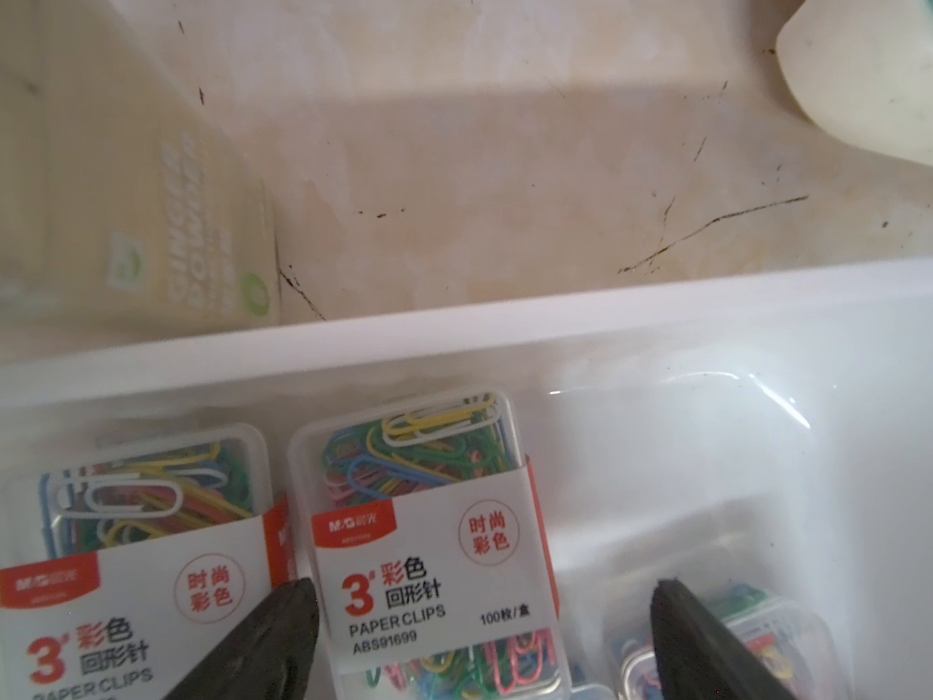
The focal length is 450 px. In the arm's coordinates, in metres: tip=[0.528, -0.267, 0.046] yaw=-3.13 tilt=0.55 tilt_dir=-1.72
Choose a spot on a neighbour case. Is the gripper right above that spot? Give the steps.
Neighbour case: at (132, 596)
Spot straight below the gripper: (472, 612)
Gap right in the image ~ -0.066 m
Gap up in the image ~ 0.007 m
Image right, in the arm's axes = (cos(yaw), sin(yaw)) = (cos(-3.13), sin(-3.13)) = (-1.000, -0.012)
Image up, in the arm's axes = (-sin(yaw), cos(yaw)) = (0.012, -1.000)
Move = gap right * image right + gap up * image up = -0.066 * (-1.000, -0.012) + 0.007 * (0.012, -1.000) = (0.066, -0.006) m
Target = tip + move = (0.528, -0.267) + (0.066, -0.006) = (0.594, -0.273) m
Distance to move = sqrt(0.066**2 + (-0.006)**2) = 0.066 m
Lined up (within 0.02 m)? 0.066 >= 0.02, so no
